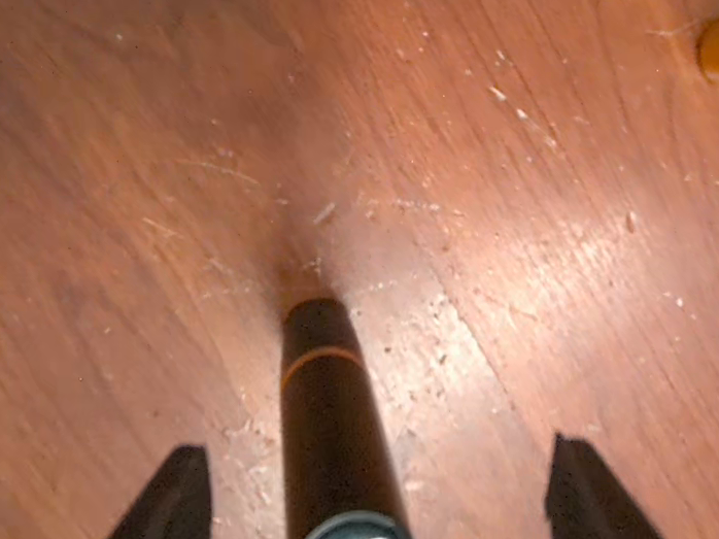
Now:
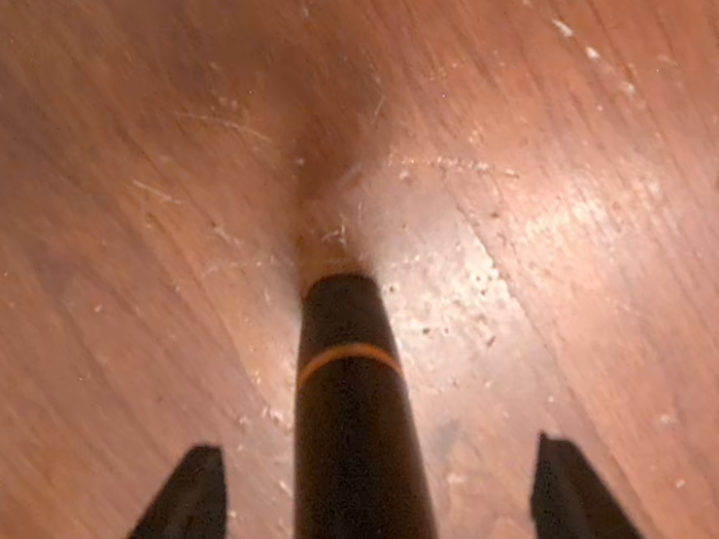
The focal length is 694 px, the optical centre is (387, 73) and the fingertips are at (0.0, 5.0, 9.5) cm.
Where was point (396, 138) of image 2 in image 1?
[363, 183]
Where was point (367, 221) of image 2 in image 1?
[338, 253]
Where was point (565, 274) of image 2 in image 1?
[504, 300]
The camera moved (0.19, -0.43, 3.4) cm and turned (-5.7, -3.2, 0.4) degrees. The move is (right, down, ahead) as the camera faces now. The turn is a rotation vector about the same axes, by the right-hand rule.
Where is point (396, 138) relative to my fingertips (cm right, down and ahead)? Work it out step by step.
Same point in image 1: (363, 183)
Lens distortion: small, but non-square pixels can throw off triangulation
Depth ~ 14.9 cm
Right of the camera = (x - centre x) * depth / focal length = (396 - 387) * 14.9 / 694 = 0.2 cm
Down from the camera = (y - centre y) * depth / focal length = (138 - 73) * 14.9 / 694 = 1.4 cm
Offset = (right, down, depth) - fingertips = (0.2, 1.4, 14.9) - (0.0, 5.0, 9.5) = (0.2, -3.6, 5.4) cm
If I closed now, would that point be between the fingertips? no
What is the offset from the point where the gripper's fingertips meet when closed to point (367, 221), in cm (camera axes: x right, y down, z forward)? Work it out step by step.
Same point in image 1: (338, 253)
Lens distortion: small, but non-square pixels can throw off triangulation
Depth ~ 15.2 cm
Right of the camera ~ -0.5 cm
Down from the camera ~ 3.0 cm
Offset = (right, down, depth) - fingertips = (-0.5, 3.0, 15.2) - (0.0, 5.0, 9.5) = (-0.5, -2.0, 5.7) cm
If I closed now, would that point be between the fingertips? no
